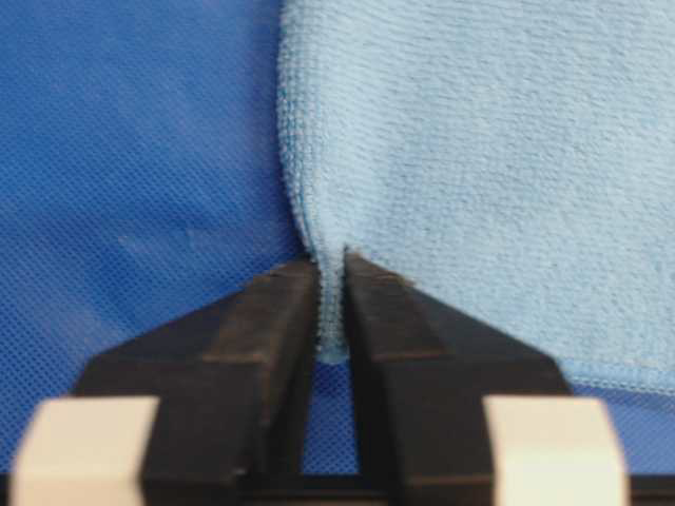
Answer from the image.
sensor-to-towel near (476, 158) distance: 14.7 centimetres
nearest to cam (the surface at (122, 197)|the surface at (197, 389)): the surface at (197, 389)
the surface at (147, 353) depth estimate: 9.7 centimetres
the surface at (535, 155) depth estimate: 14.8 centimetres
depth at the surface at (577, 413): 8.8 centimetres
